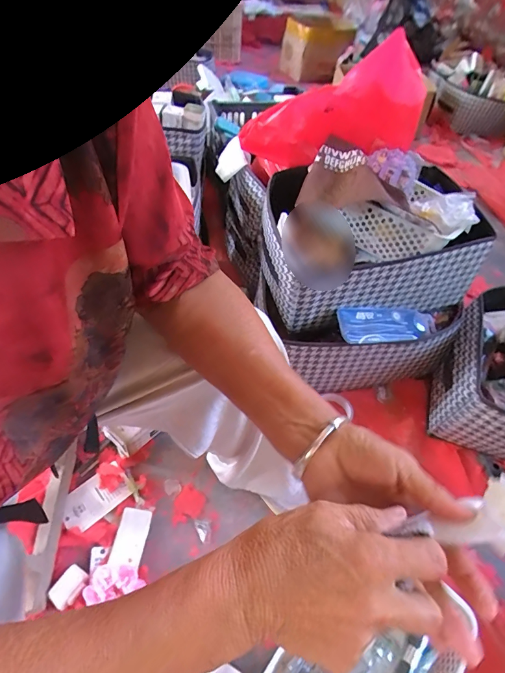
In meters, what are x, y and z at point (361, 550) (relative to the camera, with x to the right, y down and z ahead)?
(0.058, 0.114, 0.207)

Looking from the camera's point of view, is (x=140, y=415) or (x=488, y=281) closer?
(x=140, y=415)

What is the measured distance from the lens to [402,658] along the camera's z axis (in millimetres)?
526

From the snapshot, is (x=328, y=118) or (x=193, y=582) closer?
(x=193, y=582)

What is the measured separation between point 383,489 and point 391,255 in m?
0.56

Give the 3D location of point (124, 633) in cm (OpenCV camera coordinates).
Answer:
(-6.2, 14.6, 19.2)

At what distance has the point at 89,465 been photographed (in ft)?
2.43

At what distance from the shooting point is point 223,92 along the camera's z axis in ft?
5.04

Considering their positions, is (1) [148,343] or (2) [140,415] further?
(2) [140,415]

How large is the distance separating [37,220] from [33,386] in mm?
113

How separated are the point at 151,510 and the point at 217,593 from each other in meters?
0.55

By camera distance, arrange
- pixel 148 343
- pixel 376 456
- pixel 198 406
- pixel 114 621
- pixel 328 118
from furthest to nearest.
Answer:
pixel 328 118 → pixel 198 406 → pixel 148 343 → pixel 376 456 → pixel 114 621

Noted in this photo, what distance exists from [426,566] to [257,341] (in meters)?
0.19

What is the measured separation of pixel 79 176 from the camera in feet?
0.70

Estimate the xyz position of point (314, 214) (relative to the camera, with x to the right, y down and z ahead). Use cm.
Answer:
(11.2, -22.1, 70.6)

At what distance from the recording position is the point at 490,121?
1755 mm

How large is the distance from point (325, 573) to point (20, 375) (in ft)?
0.67

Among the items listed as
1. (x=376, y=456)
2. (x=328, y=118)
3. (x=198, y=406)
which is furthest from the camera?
(x=328, y=118)

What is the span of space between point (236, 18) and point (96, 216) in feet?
9.09

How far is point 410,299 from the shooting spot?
2.569 feet

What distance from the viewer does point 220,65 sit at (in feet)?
7.46

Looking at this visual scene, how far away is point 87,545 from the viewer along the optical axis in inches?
25.75

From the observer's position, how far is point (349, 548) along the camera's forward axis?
8.21 inches
